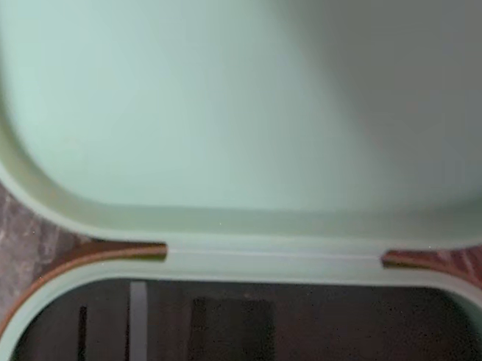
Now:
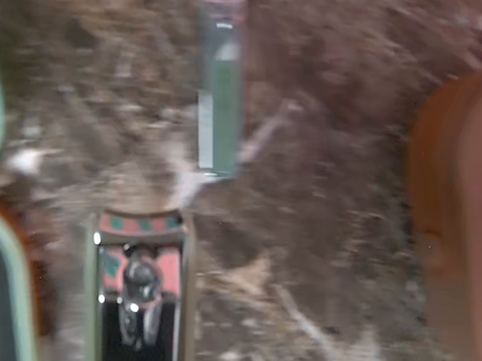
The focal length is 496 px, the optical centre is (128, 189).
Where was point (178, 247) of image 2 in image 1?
moved
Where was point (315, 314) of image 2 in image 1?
out of view
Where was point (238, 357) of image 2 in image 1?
out of view
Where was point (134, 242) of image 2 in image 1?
moved
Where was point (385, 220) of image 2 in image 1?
out of view
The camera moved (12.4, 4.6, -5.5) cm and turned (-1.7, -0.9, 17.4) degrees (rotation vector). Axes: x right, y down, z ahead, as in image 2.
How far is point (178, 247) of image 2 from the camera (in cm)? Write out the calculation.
In image 1: it moved, so can't triangulate
Depth ≈ 7.9 cm
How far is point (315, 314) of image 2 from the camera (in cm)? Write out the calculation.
In image 1: out of view, so can't triangulate
Depth ≈ 18.6 cm
